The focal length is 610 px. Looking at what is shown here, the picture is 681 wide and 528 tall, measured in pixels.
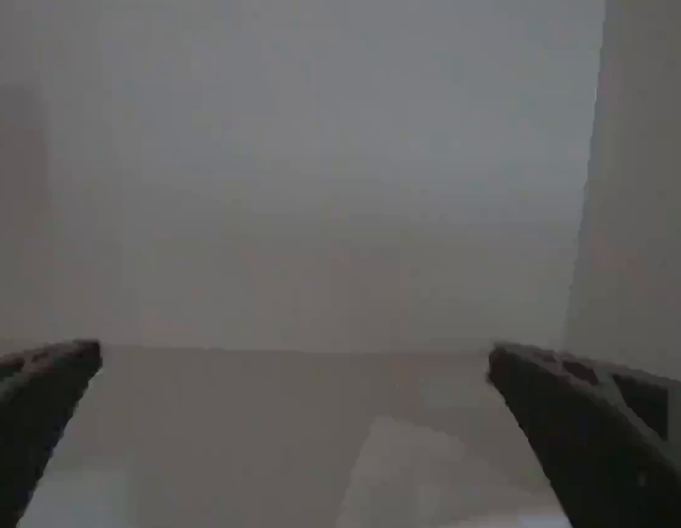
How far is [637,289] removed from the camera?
0.431 meters

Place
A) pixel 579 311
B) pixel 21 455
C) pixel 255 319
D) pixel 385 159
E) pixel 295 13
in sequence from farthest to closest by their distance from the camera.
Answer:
pixel 255 319, pixel 579 311, pixel 385 159, pixel 295 13, pixel 21 455

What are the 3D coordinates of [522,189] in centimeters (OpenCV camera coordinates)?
(15.4, -6.0, 50.5)

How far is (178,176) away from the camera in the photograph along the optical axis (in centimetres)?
51.1

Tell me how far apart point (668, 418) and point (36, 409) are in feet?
0.291

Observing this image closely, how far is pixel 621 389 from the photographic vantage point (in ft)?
0.292

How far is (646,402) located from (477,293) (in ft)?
1.557

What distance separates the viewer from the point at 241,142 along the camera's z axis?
1.625ft

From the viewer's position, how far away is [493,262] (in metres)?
0.537

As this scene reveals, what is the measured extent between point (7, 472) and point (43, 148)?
1.610 ft

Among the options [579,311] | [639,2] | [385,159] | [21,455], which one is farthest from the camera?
[579,311]

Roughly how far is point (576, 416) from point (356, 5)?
1.368 feet

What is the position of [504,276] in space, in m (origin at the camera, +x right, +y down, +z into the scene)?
(0.147, 0.013, 0.543)

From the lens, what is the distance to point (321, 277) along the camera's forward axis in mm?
551

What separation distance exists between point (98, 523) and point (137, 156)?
0.288 metres

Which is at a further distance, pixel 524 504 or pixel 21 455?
pixel 524 504

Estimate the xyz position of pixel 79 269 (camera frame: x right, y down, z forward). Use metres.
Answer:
(-0.247, 0.009, 0.556)

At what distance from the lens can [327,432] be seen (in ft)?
1.612

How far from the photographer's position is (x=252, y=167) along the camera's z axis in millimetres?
505

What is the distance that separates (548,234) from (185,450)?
34.8 cm

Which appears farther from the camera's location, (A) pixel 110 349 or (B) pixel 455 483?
(A) pixel 110 349

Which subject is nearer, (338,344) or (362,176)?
(362,176)

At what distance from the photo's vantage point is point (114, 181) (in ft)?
1.689
